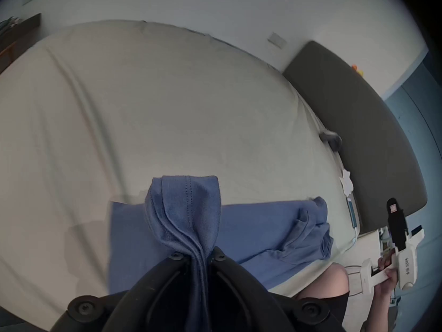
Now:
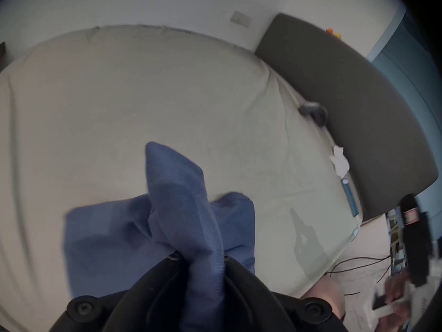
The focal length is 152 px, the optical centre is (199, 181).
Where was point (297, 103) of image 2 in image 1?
[318, 129]
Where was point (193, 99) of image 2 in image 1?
[255, 122]
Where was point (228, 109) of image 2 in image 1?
[277, 133]
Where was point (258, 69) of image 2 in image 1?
[288, 93]
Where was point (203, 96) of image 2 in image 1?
[260, 120]
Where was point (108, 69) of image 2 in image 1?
[181, 74]
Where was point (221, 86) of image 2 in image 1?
[269, 111]
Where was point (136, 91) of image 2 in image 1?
[215, 105]
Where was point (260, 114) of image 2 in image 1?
[295, 140]
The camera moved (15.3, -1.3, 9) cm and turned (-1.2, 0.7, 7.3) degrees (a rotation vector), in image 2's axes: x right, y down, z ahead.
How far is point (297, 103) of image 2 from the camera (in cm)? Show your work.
In image 1: (318, 129)
Lens distortion: too large to triangulate
Depth ≈ 59.2 cm
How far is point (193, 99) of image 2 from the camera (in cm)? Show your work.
In image 1: (255, 122)
Lens distortion: too large to triangulate
Depth ≈ 32.6 cm
